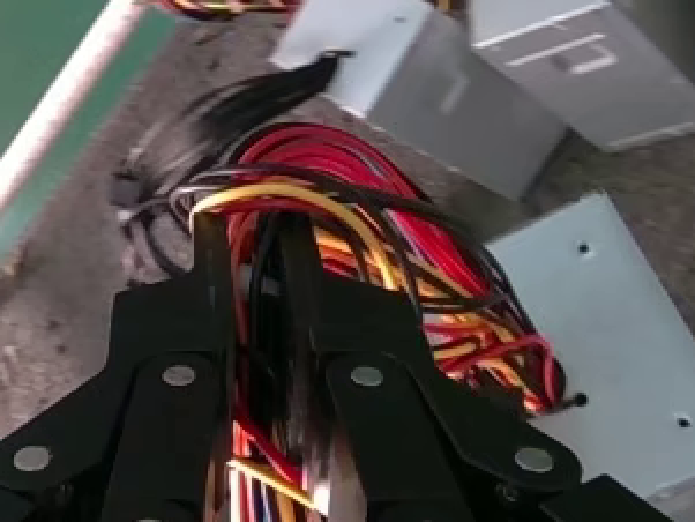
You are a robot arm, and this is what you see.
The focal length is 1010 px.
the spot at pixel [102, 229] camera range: 852mm
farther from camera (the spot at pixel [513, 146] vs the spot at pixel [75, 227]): the spot at pixel [75, 227]
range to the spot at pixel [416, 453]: 109mm
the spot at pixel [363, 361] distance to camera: 127mm
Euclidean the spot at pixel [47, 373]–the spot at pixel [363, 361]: 782mm
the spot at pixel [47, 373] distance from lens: 857mm
